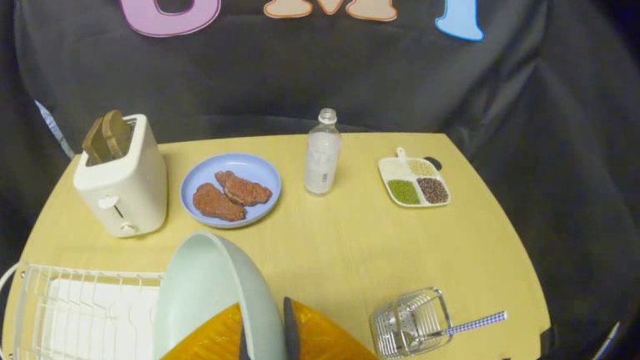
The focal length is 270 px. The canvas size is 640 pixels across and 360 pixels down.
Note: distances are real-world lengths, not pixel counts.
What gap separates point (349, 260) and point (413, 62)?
655 millimetres

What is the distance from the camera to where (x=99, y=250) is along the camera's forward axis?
386 mm

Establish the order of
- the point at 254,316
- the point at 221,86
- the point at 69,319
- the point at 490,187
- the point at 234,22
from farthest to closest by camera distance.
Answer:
the point at 490,187
the point at 221,86
the point at 234,22
the point at 69,319
the point at 254,316

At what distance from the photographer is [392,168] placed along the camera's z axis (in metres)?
0.633

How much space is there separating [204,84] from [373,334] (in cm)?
79.9

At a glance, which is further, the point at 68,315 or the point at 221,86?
the point at 221,86

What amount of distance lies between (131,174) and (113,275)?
8.41 inches

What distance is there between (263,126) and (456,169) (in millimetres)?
598

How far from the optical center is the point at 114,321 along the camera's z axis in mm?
288

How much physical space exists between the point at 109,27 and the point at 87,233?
0.627 metres

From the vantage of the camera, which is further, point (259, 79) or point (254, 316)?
point (259, 79)

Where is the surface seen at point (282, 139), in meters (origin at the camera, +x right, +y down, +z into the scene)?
(-0.095, -0.120, 0.699)

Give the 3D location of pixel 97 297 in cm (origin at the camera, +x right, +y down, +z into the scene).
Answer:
(-37.6, 23.2, 31.1)

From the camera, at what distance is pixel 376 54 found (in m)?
0.696

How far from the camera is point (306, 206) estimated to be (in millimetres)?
538

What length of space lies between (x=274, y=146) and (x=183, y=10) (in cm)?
49.4

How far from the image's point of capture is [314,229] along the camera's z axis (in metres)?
0.497

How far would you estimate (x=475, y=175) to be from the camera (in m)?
0.669

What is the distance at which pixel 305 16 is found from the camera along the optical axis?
59.3cm

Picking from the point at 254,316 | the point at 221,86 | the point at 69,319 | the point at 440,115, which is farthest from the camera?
the point at 440,115

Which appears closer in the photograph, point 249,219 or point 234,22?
point 249,219

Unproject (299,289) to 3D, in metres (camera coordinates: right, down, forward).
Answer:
(-0.027, 0.198, 0.401)

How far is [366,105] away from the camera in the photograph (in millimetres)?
817
